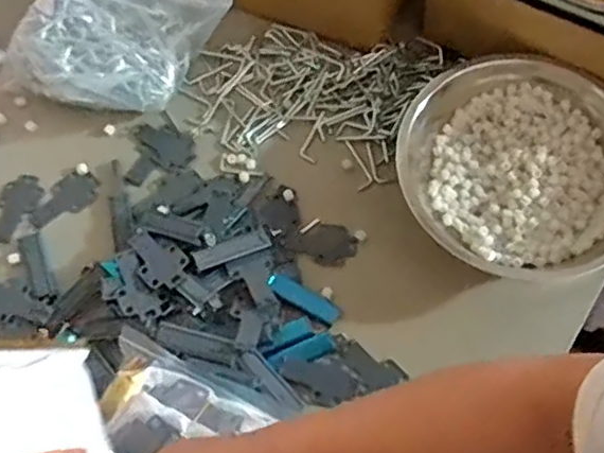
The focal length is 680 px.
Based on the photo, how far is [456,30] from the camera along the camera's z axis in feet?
2.495

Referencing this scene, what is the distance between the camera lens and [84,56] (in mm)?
753

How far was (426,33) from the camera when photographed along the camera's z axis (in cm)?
78.9

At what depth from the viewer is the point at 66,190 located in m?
0.758

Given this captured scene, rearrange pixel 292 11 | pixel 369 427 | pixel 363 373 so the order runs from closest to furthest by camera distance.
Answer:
pixel 369 427
pixel 363 373
pixel 292 11

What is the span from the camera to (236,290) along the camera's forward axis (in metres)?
0.667

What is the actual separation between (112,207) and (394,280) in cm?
30.5

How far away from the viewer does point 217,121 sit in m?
0.777

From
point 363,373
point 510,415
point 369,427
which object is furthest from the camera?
point 363,373

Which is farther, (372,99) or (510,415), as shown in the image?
(372,99)

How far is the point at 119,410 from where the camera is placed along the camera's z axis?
578 mm

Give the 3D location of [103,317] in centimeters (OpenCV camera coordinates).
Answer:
(-18.7, 8.6, 68.9)

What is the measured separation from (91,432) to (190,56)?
1.462 feet

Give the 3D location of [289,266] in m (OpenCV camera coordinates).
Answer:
(-0.010, 0.040, 0.700)

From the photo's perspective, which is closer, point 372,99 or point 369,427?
point 369,427

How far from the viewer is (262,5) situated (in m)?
0.803

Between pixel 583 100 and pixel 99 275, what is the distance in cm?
52.9

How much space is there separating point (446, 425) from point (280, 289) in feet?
0.908

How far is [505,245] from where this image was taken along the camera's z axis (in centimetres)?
67.0

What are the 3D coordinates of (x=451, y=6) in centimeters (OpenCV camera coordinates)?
(16.6, -24.3, 72.9)

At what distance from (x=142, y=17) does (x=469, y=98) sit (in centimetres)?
37.2

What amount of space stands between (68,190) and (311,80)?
0.286 metres

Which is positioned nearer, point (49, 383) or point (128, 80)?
point (49, 383)
